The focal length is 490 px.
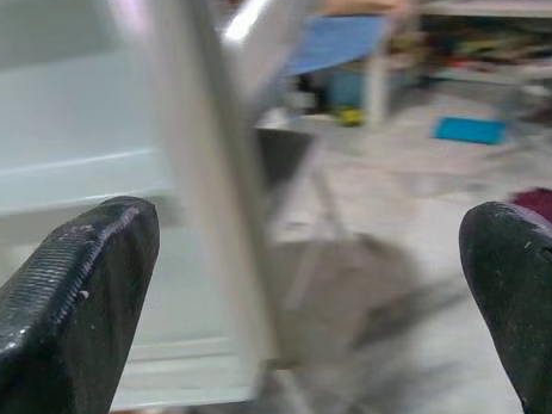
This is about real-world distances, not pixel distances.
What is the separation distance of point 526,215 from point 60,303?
0.245ft

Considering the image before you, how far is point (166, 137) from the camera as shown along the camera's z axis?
1.369 feet

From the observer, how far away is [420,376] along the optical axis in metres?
0.932

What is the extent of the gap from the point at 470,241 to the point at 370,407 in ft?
2.941

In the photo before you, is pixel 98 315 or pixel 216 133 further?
pixel 216 133

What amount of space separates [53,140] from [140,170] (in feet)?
0.317

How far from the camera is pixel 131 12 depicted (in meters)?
0.357

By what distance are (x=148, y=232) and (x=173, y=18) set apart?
0.350 metres

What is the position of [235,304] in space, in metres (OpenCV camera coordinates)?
(-0.048, 0.115, 0.577)

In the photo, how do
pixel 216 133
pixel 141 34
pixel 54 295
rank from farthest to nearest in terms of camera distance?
pixel 216 133 → pixel 141 34 → pixel 54 295

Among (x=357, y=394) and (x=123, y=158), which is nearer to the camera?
(x=123, y=158)

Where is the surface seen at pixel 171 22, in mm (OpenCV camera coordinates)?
(-86, -151, 396)

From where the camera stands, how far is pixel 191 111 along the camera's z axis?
43.7cm

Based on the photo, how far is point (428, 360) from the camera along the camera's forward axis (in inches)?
37.49

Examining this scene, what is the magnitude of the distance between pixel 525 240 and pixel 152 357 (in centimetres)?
67.2

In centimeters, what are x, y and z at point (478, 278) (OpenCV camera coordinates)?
(3.9, 1.4, 9.3)

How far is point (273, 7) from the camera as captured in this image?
1.881 feet

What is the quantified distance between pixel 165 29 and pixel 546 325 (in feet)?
1.246

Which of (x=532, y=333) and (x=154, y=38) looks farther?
(x=154, y=38)

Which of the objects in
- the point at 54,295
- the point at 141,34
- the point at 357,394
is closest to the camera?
the point at 54,295

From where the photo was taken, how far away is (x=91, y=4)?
0.394 metres

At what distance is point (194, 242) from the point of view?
524 mm

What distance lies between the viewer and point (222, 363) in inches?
25.54
